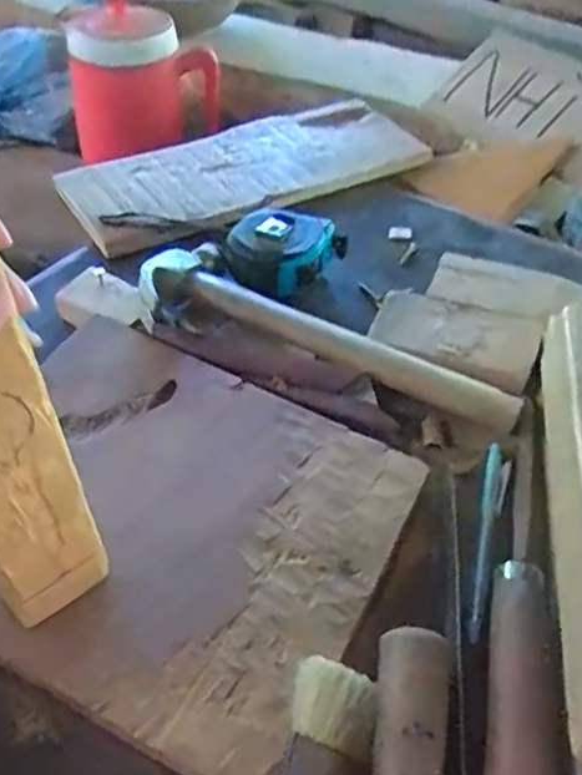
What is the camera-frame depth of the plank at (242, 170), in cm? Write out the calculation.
Edge pixels: (76, 218), (400, 127)
Physical span across the view ≈ 32.8 cm
Span in the image = √((400 - 76)² + (218 - 127)²) = 337 px
Focal length ≈ 710 px
Depth = focal length · physical span / span in the image = 710 · 32.8 / 337 = 69.1 cm
